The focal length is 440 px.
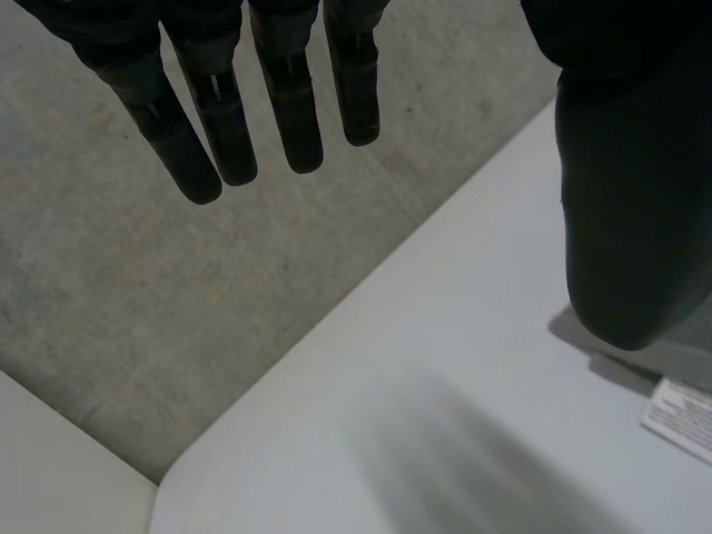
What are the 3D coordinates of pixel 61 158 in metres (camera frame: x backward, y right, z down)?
(-0.550, -0.376, -0.143)

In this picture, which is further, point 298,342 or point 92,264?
point 298,342

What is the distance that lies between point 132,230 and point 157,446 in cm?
31.8

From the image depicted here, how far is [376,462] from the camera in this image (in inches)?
13.82

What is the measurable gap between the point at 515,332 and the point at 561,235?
12.7 cm

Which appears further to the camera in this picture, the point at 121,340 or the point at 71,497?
the point at 121,340

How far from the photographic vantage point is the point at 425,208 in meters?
0.72

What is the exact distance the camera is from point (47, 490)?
1.560 ft

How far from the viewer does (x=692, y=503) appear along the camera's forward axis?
0.20 meters

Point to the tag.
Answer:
[681,418]

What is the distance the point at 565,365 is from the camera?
307 millimetres

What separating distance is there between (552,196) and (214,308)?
475 mm

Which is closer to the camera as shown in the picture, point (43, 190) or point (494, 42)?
point (43, 190)

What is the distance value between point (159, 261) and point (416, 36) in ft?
1.68

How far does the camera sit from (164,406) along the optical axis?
24.97 inches

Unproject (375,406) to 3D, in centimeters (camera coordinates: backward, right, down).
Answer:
(-41.0, 1.7, 12.8)

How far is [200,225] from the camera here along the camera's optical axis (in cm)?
61.4

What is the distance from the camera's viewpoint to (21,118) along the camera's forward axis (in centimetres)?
53.1
